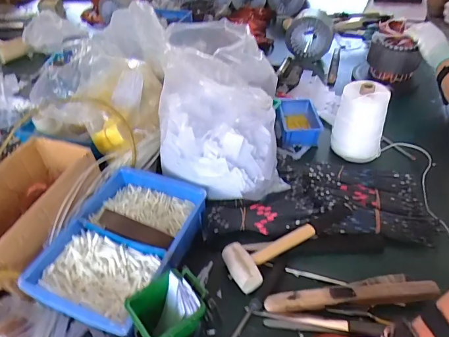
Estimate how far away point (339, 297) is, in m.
0.60
